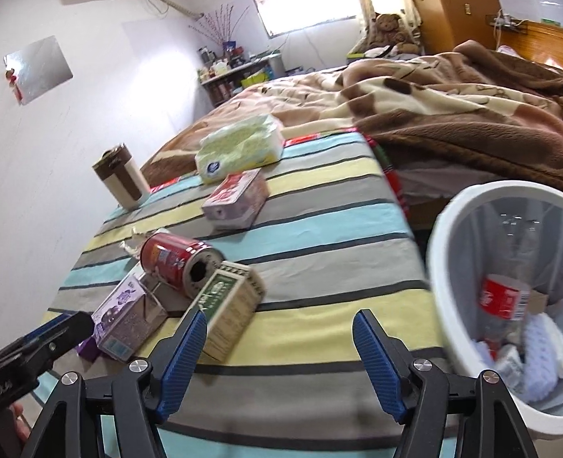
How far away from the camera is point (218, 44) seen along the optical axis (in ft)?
7.072

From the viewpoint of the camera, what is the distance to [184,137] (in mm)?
800

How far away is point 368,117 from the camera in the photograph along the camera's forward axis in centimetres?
51.7

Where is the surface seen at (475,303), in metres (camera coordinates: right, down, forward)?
(0.204, 0.073, 0.204)

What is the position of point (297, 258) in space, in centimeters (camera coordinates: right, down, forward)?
(1.4, 2.5, 21.9)

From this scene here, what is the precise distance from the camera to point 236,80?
2.214 meters

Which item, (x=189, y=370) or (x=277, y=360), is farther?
(x=277, y=360)

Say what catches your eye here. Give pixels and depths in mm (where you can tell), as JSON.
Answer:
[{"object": "brown blanket", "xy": [471, 110], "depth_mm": 455}, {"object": "white bin", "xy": [442, 231], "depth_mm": 177}, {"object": "green-printed box", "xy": [229, 307], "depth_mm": 169}, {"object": "pink box", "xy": [235, 200], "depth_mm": 260}, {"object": "red-labelled bottle", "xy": [504, 298]}, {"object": "red can", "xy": [177, 261], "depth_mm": 195}]

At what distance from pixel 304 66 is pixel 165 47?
136.9cm

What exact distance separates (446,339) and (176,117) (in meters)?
2.185

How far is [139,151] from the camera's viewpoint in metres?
1.483

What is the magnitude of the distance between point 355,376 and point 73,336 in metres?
0.180

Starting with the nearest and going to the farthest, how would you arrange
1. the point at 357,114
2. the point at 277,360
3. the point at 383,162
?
the point at 277,360 < the point at 383,162 < the point at 357,114

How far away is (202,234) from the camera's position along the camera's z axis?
30.4 cm

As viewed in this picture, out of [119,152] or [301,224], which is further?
[119,152]

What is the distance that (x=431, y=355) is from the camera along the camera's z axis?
12.0 centimetres

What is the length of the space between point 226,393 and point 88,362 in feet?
0.629

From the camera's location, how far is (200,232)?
1.017ft
